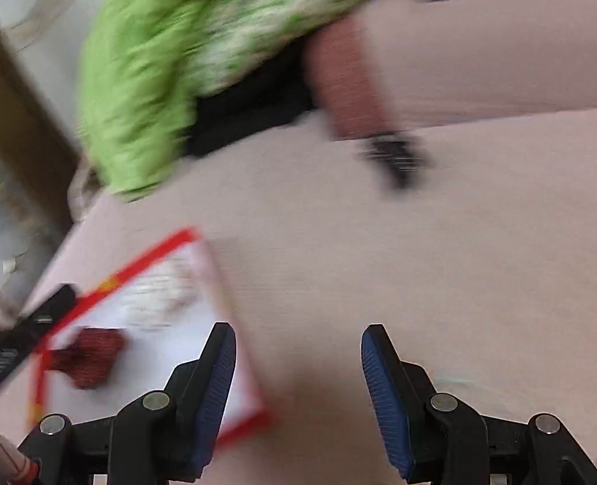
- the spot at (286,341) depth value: 287 millimetres.
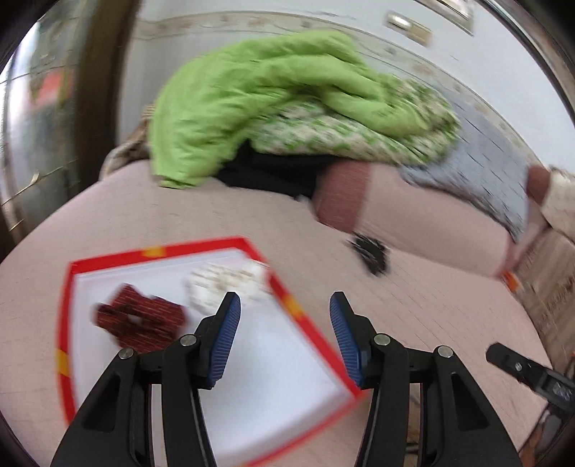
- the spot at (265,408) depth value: 158 millimetres.
